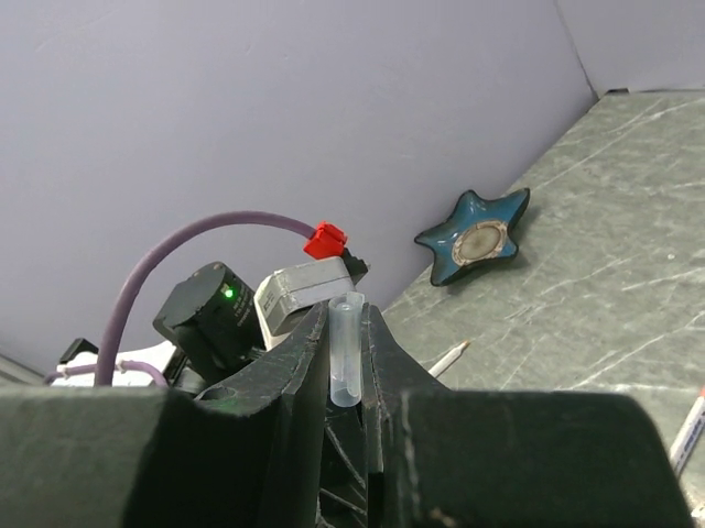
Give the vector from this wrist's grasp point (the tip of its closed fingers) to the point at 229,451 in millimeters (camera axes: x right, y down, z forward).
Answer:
(-9, 3, -101)

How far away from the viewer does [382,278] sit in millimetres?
811

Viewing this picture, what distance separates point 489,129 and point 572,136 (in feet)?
0.491

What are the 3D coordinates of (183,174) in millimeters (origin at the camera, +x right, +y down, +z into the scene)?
(-258, -128, 630)

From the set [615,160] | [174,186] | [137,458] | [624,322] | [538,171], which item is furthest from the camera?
[538,171]

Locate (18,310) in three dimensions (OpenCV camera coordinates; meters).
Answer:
(-0.489, 0.070, 0.612)

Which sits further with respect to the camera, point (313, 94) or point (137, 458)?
point (313, 94)

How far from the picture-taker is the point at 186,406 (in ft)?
0.122

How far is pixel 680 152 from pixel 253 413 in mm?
744

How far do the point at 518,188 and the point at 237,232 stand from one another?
0.499 meters

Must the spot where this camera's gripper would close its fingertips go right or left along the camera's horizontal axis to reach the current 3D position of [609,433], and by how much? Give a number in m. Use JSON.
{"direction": "right", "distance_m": 0.024}

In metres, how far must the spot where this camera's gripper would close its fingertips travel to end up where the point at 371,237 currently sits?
0.629

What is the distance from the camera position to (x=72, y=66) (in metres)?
0.545

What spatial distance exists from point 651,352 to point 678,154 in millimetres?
321

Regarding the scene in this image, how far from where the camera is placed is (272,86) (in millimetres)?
634

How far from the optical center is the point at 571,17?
75.4 centimetres

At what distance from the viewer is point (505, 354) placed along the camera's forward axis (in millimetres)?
568

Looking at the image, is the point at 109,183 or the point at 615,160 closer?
the point at 109,183

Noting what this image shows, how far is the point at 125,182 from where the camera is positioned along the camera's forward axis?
23.89 inches

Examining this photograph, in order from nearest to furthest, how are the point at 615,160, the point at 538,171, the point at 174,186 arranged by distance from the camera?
the point at 174,186 → the point at 615,160 → the point at 538,171

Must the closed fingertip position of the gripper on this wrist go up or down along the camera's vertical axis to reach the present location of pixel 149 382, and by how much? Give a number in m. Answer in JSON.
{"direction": "down", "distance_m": 0.087}

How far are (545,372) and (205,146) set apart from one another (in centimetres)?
55.1

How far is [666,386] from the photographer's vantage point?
0.426 meters

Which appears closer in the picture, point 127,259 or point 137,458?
point 137,458

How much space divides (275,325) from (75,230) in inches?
20.72

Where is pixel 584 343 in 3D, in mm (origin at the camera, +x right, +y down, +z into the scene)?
(265, 97, 510)

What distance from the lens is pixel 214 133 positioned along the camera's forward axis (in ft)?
2.059
